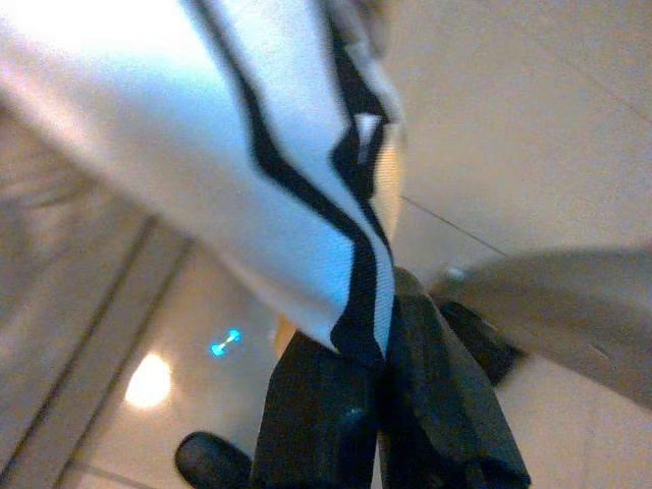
Which is farther out, the fabric at (307, 195) or the spot at pixel (143, 308)? Answer in a sentence.
=> The spot at pixel (143, 308), it's more distant.
